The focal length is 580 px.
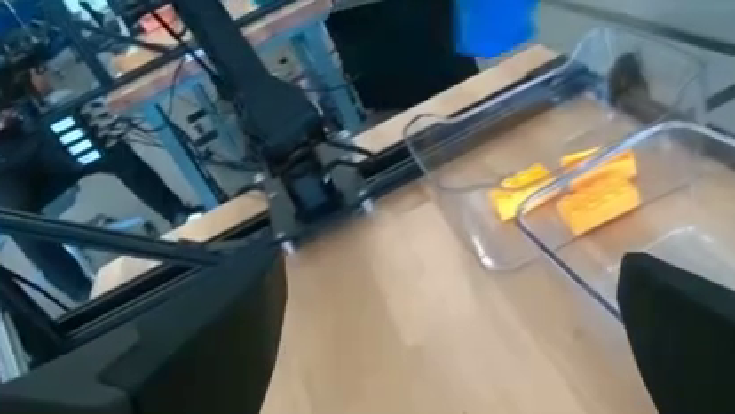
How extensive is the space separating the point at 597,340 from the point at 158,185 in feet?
6.19

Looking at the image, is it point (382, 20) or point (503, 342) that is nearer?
point (503, 342)

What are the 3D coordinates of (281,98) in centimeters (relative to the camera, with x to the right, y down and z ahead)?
(-9.6, -12.1, 64.0)

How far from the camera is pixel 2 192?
178.9cm

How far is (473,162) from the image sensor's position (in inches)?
26.32

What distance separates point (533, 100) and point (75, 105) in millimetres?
1593

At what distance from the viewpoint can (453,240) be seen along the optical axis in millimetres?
571

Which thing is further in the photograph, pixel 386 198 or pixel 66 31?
pixel 66 31

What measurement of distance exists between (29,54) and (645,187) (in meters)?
1.94

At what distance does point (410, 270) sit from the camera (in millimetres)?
561

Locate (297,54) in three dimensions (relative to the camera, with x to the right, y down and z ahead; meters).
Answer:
(-0.234, -0.514, 1.915)

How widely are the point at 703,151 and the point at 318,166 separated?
40.2cm

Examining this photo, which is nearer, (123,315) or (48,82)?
(123,315)

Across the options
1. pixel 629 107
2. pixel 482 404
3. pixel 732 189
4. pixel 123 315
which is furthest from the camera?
pixel 123 315

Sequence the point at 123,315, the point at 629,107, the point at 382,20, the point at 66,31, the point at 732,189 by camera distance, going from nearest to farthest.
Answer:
the point at 732,189, the point at 629,107, the point at 123,315, the point at 66,31, the point at 382,20

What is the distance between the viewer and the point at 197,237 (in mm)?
787

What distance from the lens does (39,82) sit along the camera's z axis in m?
1.86

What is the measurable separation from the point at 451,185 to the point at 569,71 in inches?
8.07

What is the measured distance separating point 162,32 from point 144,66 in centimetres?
21.2

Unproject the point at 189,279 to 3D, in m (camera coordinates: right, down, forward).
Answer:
(-0.208, 0.085, 0.681)

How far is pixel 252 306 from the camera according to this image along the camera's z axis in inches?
3.85

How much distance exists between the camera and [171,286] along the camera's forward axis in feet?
2.27

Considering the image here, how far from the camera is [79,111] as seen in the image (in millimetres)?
1812
